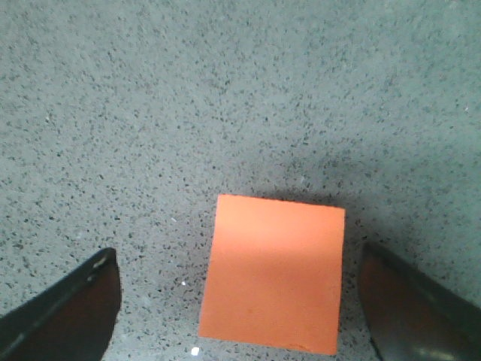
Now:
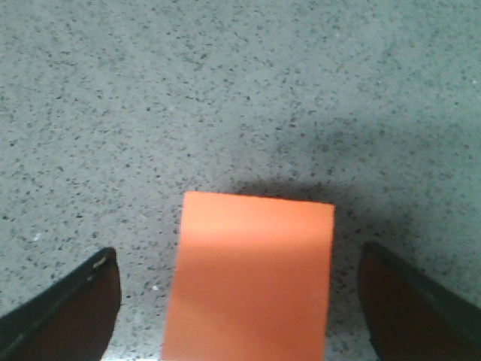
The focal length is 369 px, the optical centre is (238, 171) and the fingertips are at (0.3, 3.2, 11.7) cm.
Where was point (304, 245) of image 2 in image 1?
[320, 243]
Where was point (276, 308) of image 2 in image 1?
[296, 297]
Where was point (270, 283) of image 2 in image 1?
[291, 275]
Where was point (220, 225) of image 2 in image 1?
[248, 223]
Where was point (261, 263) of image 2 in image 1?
[282, 258]
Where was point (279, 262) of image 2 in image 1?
[299, 258]
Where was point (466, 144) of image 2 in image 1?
[460, 163]
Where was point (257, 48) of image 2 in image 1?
[274, 76]
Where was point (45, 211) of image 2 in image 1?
[87, 213]
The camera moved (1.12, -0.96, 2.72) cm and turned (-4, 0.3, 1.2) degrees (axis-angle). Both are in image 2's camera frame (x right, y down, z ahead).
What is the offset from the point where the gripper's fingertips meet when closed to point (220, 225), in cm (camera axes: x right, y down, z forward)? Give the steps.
Same point in image 1: (248, 223)
Lens distortion: small
Without the rotation = (248, 223) rotated by (4, -0.3, -1.2) degrees = (247, 197)
Parallax in y = 197 - 225 = -28 px
Pixels from centre = 197 - 171 = 26 px
Depth = (focal length * move down - pixels from centre * move ahead) / parallax = (369 * (-0.96) - 26 * 2.72) / (-28) = (-354.24 - 70.72) / (-28) = -424.96 / (-28) = 15.2 cm
Right of the camera = (x - centre x) * depth / focal length = (220 - 238) * 15.2 / 369 = -0.7 cm
Down from the camera = (y - centre y) * depth / focal length = (225 - 171) * 15.2 / 369 = 2.2 cm
Offset = (right, down, depth) - fingertips = (-0.7, 2.2, 15.2) - (0.3, 3.2, 11.7) = (-1.0, -1.0, 3.5) cm
Between the fingers? no
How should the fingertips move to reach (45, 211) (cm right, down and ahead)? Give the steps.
Same point in image 1: (87, 213)
Lens distortion: small
Without the rotation = (87, 213) rotated by (4, -0.3, -1.2) degrees = (86, 190)
Parallax in x = 86 - 45 = 41 px
Pixels from centre = 86 - 238 = -152 px
Depth = (focal length * move right - pixels from centre * move ahead) / parallax = (369 * 1.12 - (-152) * 2.72) / 41 = (413.28 - (-413.44)) / 41 = 826.72 / 41 = 20.2 cm
Right of the camera = (x - centre x) * depth / focal length = (45 - 238) * 20.2 / 369 = -10.6 cm
Down from the camera = (y - centre y) * depth / focal length = (211 - 171) * 20.2 / 369 = 2.2 cm
Offset = (right, down, depth) - fingertips = (-10.6, 2.2, 20.2) - (0.3, 3.2, 11.7) = (-10.9, -1.0, 8.5) cm
Between the fingers? no
